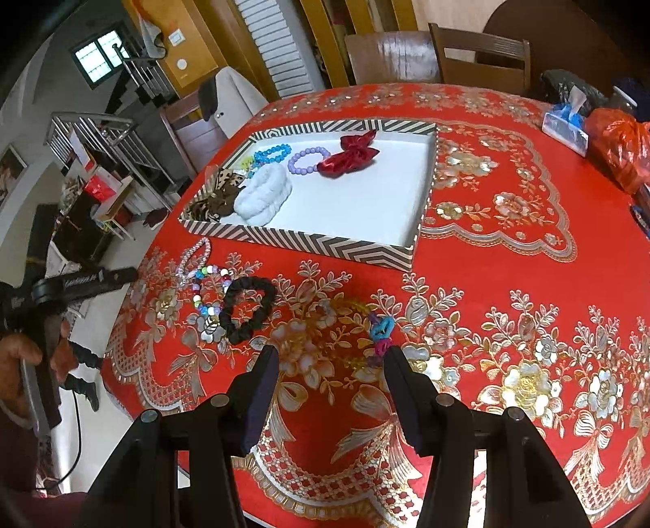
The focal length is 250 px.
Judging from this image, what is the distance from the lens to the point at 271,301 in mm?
241

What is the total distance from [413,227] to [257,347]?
191 mm

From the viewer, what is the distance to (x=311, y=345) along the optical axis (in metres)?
0.211

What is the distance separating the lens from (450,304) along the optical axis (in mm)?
194

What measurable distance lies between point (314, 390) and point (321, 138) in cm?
37.0

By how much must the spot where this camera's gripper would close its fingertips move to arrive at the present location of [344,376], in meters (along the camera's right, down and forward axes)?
(0.012, 0.034, 0.062)

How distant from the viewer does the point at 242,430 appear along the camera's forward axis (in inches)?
2.70

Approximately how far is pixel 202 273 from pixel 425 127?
0.354m

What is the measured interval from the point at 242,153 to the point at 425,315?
15.75 inches

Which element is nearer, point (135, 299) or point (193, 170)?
point (135, 299)

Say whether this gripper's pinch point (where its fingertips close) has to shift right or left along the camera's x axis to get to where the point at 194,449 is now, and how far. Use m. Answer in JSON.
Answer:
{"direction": "left", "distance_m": 0.039}

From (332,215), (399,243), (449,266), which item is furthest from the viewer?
(332,215)

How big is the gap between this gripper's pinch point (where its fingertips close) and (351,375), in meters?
0.071

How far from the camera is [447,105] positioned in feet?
1.172

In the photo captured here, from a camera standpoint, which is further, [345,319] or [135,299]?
[135,299]

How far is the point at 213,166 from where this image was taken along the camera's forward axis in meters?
0.342

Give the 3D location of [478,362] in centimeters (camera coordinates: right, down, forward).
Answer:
(11.8, 5.8, 16.5)

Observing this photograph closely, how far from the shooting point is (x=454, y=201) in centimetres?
24.3

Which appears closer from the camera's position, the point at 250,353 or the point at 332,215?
the point at 250,353

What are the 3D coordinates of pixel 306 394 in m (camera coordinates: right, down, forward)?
(-0.017, 0.087, 0.192)

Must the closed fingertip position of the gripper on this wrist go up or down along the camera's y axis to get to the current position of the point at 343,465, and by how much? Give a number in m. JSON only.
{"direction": "down", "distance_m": 0.099}

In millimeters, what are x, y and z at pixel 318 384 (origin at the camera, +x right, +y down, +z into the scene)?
(-8, 78, 194)

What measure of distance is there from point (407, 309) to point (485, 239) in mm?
113

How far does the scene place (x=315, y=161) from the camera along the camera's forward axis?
33.9cm

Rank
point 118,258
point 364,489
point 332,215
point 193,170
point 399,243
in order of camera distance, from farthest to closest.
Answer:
point 118,258 > point 193,170 > point 332,215 > point 399,243 > point 364,489

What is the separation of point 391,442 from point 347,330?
0.327ft

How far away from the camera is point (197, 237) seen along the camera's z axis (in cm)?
33.5
